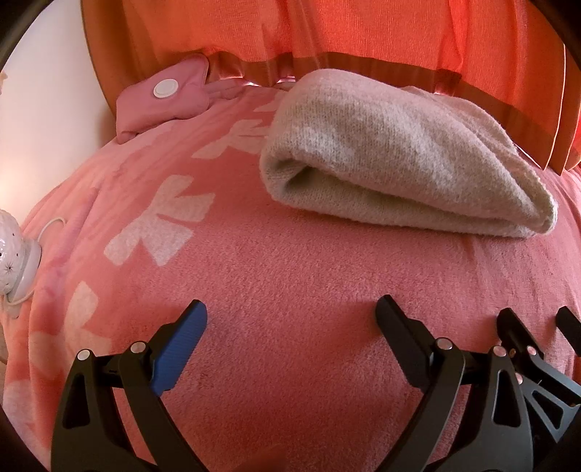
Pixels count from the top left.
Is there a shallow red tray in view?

No

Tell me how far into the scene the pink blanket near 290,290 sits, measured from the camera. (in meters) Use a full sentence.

Looking through the camera, the pink blanket near 290,290 is about 0.127 metres away.

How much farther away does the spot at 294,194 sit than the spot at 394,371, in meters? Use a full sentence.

Seen from the camera, the spot at 294,194 lies further off than the spot at 394,371 by about 0.054 metres.

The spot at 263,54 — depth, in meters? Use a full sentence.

Seen from the camera, the spot at 263,54 lies at a depth of 0.325 metres.

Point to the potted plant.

I don't see any potted plant in this image.

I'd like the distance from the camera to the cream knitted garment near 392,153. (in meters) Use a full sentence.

The cream knitted garment near 392,153 lies at roughly 0.111 metres from the camera.

